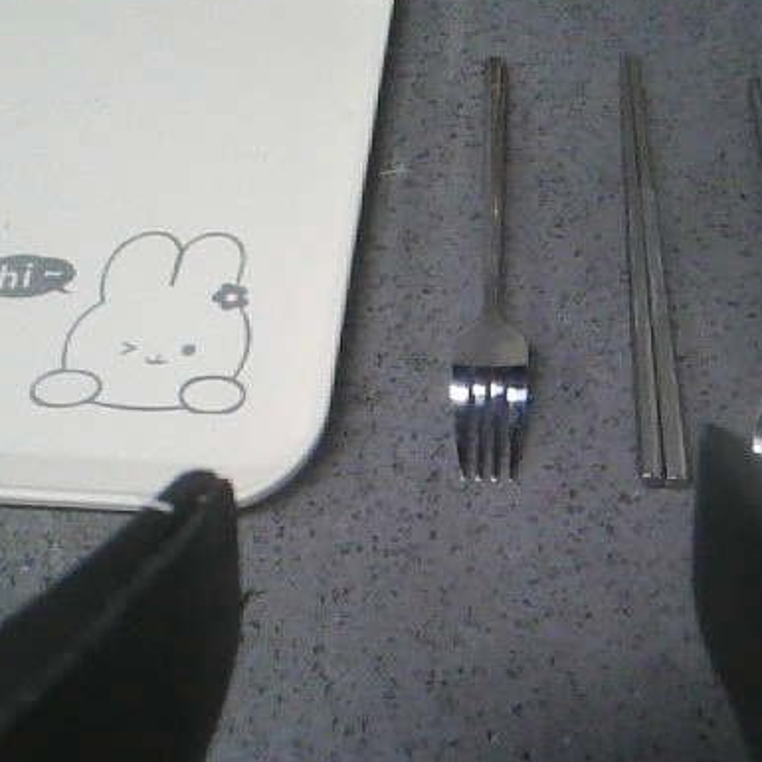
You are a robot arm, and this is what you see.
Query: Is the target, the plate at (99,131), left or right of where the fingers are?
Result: Left
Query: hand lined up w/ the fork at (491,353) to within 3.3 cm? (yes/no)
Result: No
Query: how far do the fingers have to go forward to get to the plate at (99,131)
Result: Approximately 27.4 cm
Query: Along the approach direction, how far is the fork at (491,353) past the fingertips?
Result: Approximately 18.7 cm
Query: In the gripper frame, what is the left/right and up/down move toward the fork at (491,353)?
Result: 0.8 cm right and 6.6 cm down
